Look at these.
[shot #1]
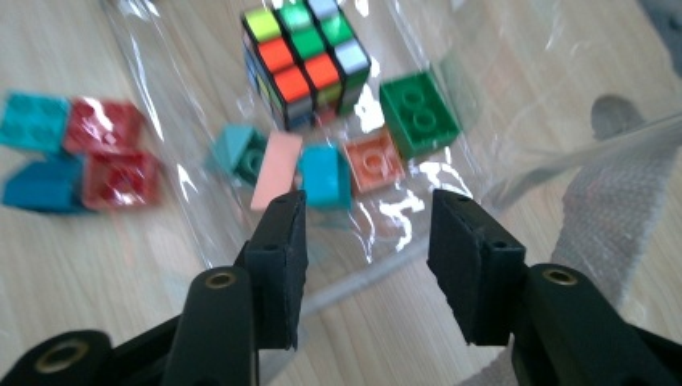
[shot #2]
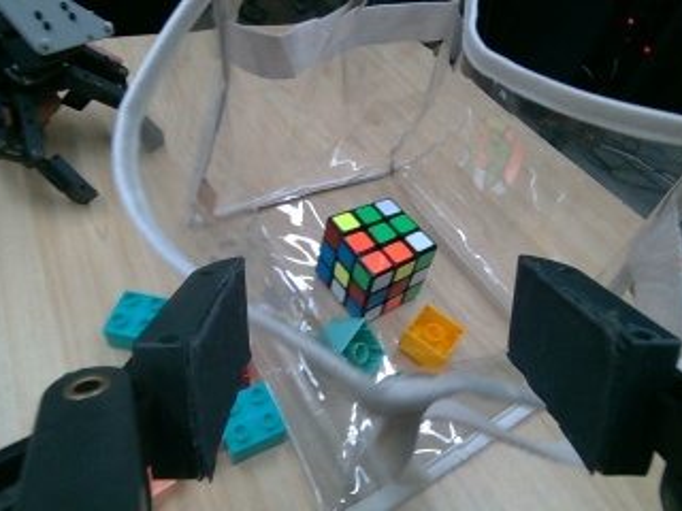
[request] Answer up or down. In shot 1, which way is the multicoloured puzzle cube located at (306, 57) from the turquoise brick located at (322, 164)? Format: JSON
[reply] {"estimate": "up"}
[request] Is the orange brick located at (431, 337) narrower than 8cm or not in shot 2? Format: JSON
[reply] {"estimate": true}
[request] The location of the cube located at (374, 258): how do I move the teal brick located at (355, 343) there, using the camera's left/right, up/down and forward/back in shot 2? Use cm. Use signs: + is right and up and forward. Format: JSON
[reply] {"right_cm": 1.2, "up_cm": 5.3, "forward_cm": 0.2}
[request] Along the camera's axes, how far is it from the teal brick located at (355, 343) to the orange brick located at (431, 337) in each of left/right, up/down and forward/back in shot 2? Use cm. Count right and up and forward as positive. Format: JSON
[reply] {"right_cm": 5.1, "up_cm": 0.1, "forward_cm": 1.6}
